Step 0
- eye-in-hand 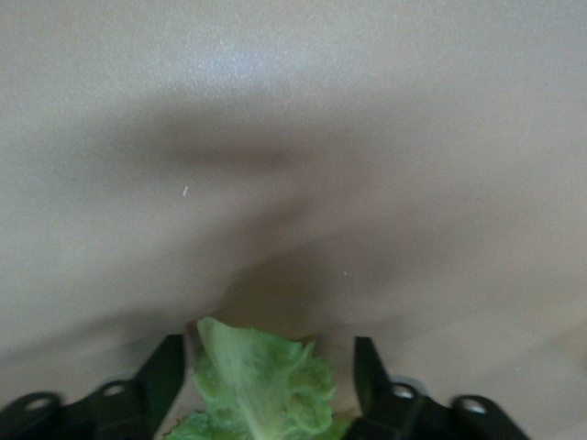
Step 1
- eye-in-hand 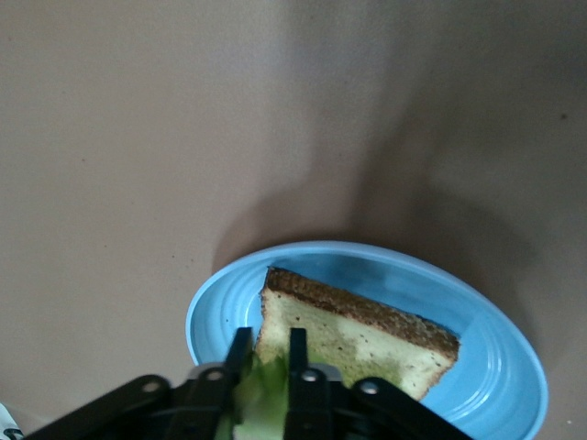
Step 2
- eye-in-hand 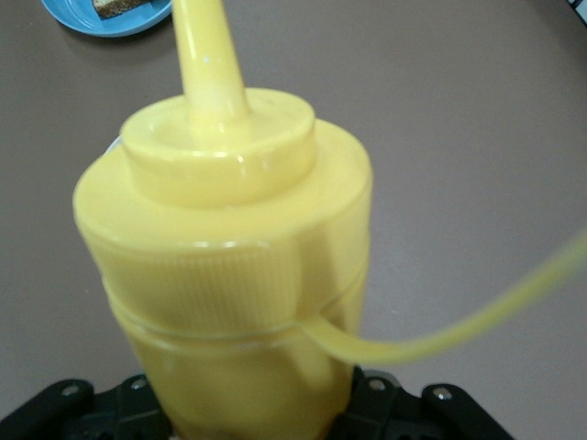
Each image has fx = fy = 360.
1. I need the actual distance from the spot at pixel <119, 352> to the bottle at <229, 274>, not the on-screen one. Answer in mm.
354
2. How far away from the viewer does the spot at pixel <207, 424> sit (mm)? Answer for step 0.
166
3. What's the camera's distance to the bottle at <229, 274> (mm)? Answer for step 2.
77
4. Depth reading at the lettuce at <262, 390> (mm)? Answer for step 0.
140
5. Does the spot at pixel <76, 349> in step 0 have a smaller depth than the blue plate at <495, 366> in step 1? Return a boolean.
True
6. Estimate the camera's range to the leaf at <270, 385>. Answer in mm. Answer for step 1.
141
